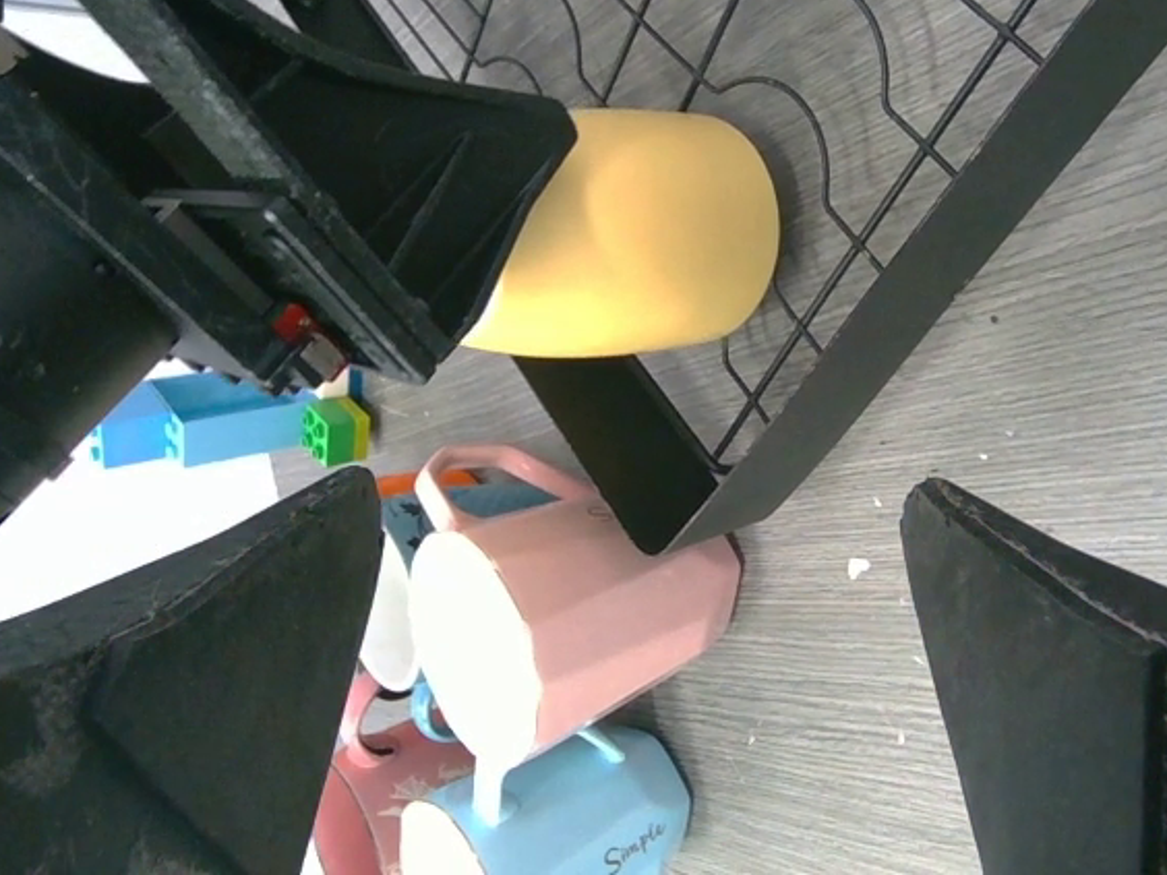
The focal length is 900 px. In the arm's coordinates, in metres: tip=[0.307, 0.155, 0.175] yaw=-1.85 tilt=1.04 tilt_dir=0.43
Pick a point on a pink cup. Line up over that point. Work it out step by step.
Pink cup: at (561, 617)
Going straight down, the gripper lands at: (1066, 393)
Offset right in the picture ~ -0.117 m
Offset up in the picture ~ -0.077 m
Picture right, in the arm's axes = (cos(yaw), sin(yaw)) = (cos(-1.85), sin(-1.85)) = (-0.276, -0.961)
Picture up, in the arm's axes = (-sin(yaw), cos(yaw)) = (0.961, -0.276)
Move = offset right * picture right + offset up * picture up = -0.117 * (-0.276, -0.961) + (-0.077) * (0.961, -0.276) = (-0.042, 0.134) m
Goal = tip + move = (0.307, 0.155) + (-0.042, 0.134) = (0.265, 0.289) m
Length of the move = sqrt((-0.042)**2 + 0.134**2) = 0.140 m
Lined up already (within 0.02 m)? 0.140 >= 0.02, so no
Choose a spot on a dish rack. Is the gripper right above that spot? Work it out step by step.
Dish rack: at (915, 25)
Going straight down, the gripper lands at: (1066, 393)
Offset right in the picture ~ -0.050 m
Offset up in the picture ~ 0.109 m
Picture right, in the arm's axes = (cos(yaw), sin(yaw)) = (cos(-1.85), sin(-1.85)) = (-0.276, -0.961)
Picture up, in the arm's axes = (-sin(yaw), cos(yaw)) = (0.961, -0.276)
Move = offset right * picture right + offset up * picture up = -0.050 * (-0.276, -0.961) + 0.109 * (0.961, -0.276) = (0.119, 0.018) m
Goal = tip + move = (0.307, 0.155) + (0.119, 0.018) = (0.426, 0.173) m
Length of the move = sqrt(0.119**2 + 0.018**2) = 0.120 m
Lined up (within 0.02 m)? 0.120 >= 0.02, so no
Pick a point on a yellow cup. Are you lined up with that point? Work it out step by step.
Yellow cup: at (640, 263)
Going straight down, the gripper lands at: (1066, 393)
Offset right in the picture ~ -0.088 m
Offset up in the picture ~ 0.037 m
Picture right, in the arm's axes = (cos(yaw), sin(yaw)) = (cos(-1.85), sin(-1.85)) = (-0.276, -0.961)
Picture up, in the arm's axes = (-sin(yaw), cos(yaw)) = (0.961, -0.276)
Move = offset right * picture right + offset up * picture up = -0.088 * (-0.276, -0.961) + 0.037 * (0.961, -0.276) = (0.060, 0.074) m
Goal = tip + move = (0.307, 0.155) + (0.060, 0.074) = (0.367, 0.229) m
Length of the move = sqrt(0.060**2 + 0.074**2) = 0.095 m
Lined up (within 0.02 m)? 0.095 >= 0.02, so no
